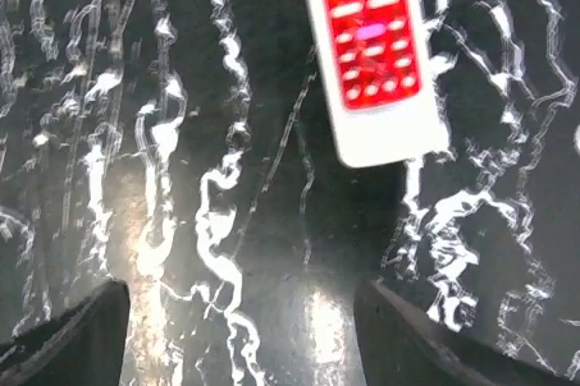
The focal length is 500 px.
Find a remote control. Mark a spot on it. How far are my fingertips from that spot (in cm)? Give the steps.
Where the fingertips would meet: at (243, 294), depth ≈ 14.9 cm
Remote control: at (373, 38), depth ≈ 25.9 cm
Ahead = object depth - fingertip depth = 25.9 - 14.9 = 11.0 cm
Right of the fingertips ≈ 6.6 cm
Down from the fingertips ≈ -11.8 cm
Total distance = √(ahead² + right² + down²) = √(11.0² + 6.6² + (-11.8)²) = 17.4 cm
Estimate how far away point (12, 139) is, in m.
0.313
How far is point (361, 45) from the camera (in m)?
0.260
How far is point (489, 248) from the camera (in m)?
0.287
